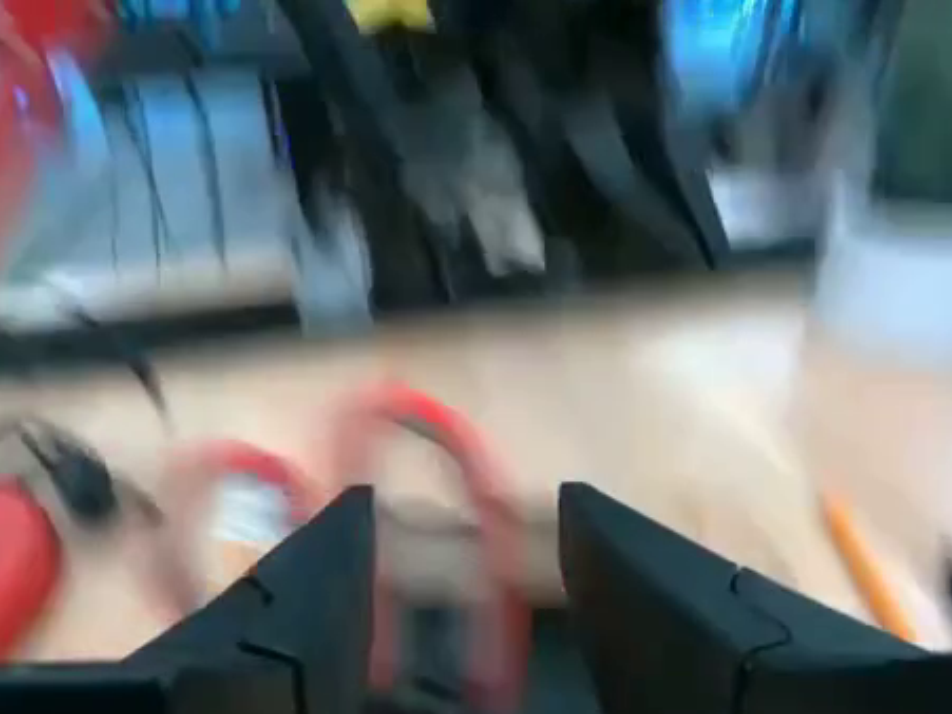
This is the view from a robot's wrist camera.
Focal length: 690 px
Prompt: Sideways distance, fingertips to the orange pencil?
Response: 18.2 cm right

Prompt: How much does the wrist need to advance for the fingertips to be even with the orange pencil?
Response: 14.1 cm

Prompt: how far is the orange pencil off the gripper line vertically in the hand cam
Response: 11.0 cm down

